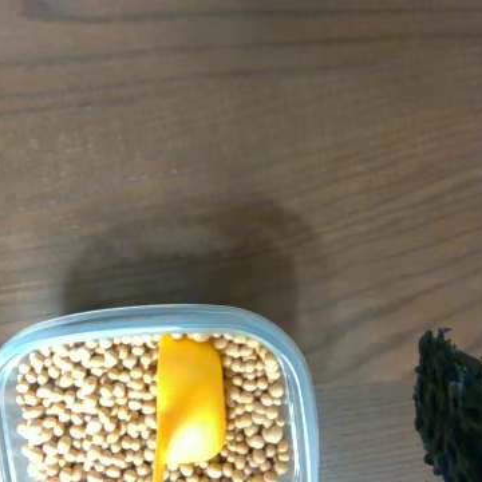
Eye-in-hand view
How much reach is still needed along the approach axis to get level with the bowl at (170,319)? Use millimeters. Looks like 101 mm.
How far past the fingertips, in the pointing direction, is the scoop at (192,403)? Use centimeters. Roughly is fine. That'd be 8 cm.
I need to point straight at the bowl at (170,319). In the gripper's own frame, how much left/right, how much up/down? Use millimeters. To center the bowl at (170,319) on the tool axis, the gripper moves 7 mm to the left and 50 mm down.
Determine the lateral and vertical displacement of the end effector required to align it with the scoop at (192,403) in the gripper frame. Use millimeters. Shift 4 mm to the right and 85 mm down.
